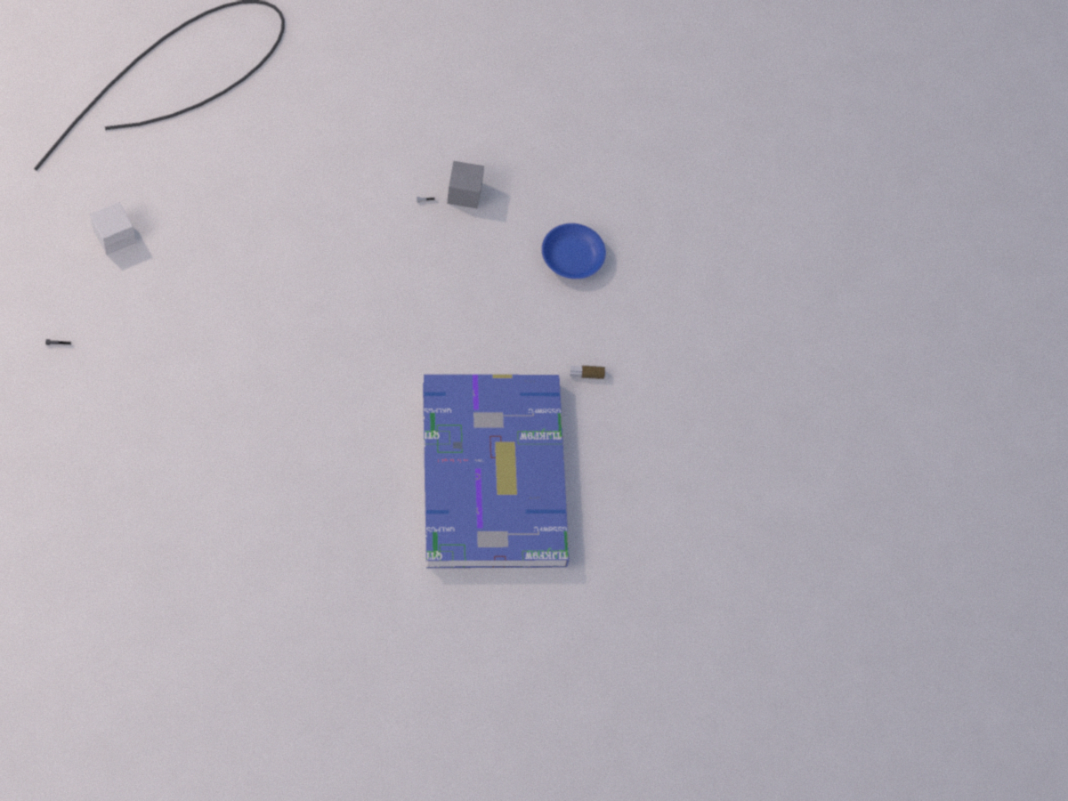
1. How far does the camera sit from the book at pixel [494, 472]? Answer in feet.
7.8 ft
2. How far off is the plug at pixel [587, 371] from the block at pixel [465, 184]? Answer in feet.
1.0 ft
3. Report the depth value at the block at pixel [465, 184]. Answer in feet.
8.4 ft
